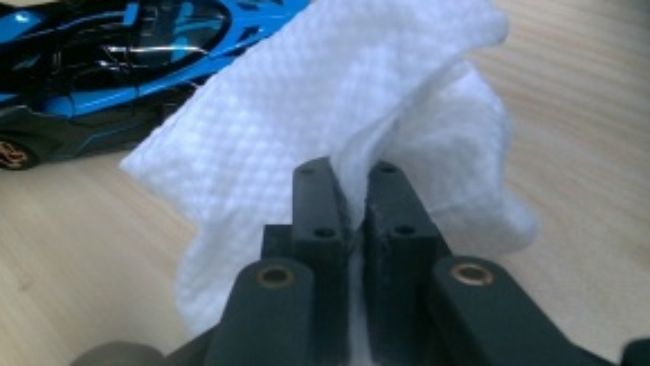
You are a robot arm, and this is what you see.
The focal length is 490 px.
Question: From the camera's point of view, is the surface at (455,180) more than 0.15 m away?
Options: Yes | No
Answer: No

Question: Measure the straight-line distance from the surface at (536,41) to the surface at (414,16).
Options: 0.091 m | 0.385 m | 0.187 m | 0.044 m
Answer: 0.091 m

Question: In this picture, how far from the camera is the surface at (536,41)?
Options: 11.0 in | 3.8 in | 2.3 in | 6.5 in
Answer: 6.5 in

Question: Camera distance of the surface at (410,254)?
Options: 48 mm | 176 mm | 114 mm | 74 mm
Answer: 74 mm

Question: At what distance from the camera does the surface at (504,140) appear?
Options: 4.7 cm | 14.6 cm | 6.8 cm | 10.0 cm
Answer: 10.0 cm

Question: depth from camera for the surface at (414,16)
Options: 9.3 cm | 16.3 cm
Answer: 9.3 cm

